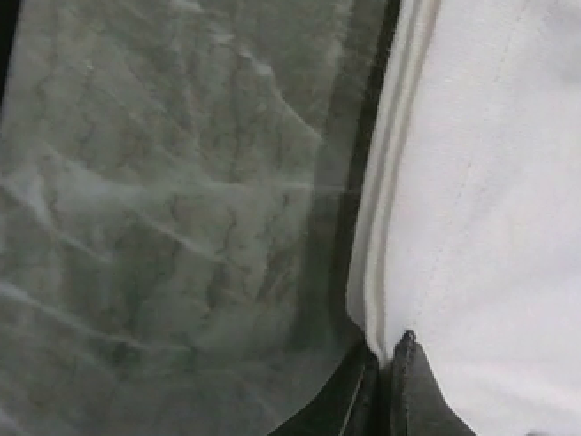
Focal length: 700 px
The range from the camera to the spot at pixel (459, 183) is 0.145 m.
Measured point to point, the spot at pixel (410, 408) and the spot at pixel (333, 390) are 0.016 m apart.
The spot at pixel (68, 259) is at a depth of 0.137 m.
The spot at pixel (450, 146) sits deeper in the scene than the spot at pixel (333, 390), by 0.029 m.
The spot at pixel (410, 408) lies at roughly 0.101 m from the camera.
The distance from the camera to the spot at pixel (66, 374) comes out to 0.144 m.
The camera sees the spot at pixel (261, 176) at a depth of 0.139 m.
